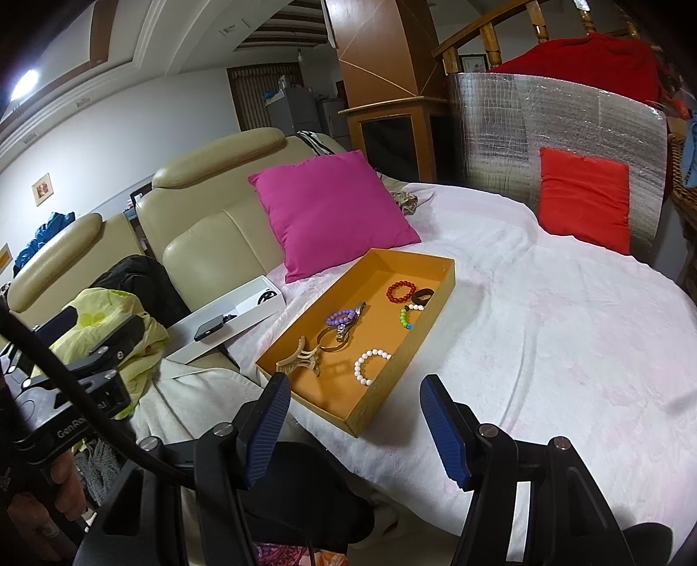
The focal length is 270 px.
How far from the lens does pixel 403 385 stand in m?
0.39

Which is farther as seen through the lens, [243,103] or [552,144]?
[243,103]

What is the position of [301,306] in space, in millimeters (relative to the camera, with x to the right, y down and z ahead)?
(-116, -1, 595)

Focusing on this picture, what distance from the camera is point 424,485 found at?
28.5 cm

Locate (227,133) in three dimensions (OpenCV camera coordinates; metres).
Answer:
(-2.020, -2.797, 3.303)

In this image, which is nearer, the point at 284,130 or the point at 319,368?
the point at 319,368

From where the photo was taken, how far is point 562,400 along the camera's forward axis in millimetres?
280

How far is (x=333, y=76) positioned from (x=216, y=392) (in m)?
6.09

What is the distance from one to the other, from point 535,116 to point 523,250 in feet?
2.23

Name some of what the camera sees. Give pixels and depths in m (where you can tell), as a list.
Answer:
- purple bead bracelet [341,317]
- dark ring [424,296]
- white blanket [566,331]: 0.365 m
- white bead bracelet [368,367]
- red bead bracelet [400,291]
- pink pillow [331,213]: 0.665 m

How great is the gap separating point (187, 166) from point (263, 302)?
538 millimetres

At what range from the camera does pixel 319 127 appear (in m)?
3.93

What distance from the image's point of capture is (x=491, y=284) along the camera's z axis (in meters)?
0.51

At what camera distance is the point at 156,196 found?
0.65m

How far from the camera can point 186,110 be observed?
103.56 inches

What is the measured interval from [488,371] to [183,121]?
4619 millimetres

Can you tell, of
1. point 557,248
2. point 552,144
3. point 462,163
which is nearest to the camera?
point 557,248

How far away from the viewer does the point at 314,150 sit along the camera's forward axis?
3.235 ft
